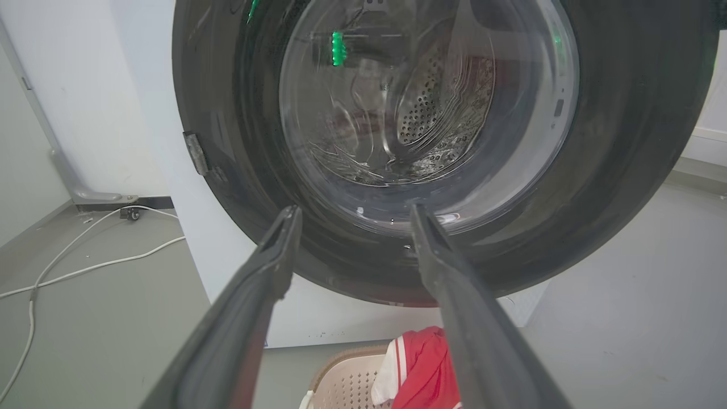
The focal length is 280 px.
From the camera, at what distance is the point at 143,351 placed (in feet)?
1.879

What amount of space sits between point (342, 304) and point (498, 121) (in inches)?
15.19

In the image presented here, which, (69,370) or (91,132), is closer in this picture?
(69,370)

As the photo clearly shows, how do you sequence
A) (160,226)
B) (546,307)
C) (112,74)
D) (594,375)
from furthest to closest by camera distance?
(160,226) → (112,74) → (546,307) → (594,375)

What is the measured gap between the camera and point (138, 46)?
27.2cm

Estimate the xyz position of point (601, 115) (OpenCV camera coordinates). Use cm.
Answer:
(28.0, -9.5, 31.3)

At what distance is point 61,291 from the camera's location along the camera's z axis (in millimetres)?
702

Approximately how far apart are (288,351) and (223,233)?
0.322m

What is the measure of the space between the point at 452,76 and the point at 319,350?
551mm

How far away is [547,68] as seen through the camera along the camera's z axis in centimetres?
33.1

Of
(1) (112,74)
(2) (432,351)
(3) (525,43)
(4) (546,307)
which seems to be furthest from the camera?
(1) (112,74)

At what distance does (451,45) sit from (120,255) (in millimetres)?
1035

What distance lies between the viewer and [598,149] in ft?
1.071

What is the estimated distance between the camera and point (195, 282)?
0.734m

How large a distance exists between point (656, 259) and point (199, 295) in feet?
4.335

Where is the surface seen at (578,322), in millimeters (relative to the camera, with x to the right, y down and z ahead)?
(512, 296, 634)

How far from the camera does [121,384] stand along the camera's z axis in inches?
20.20

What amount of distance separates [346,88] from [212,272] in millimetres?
340

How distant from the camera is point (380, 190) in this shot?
42.9 centimetres

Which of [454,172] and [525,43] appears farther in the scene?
[454,172]

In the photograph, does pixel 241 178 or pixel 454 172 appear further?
pixel 454 172

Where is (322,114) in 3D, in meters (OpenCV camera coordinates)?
(-0.049, -0.106, 0.359)

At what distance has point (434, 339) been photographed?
1.350ft
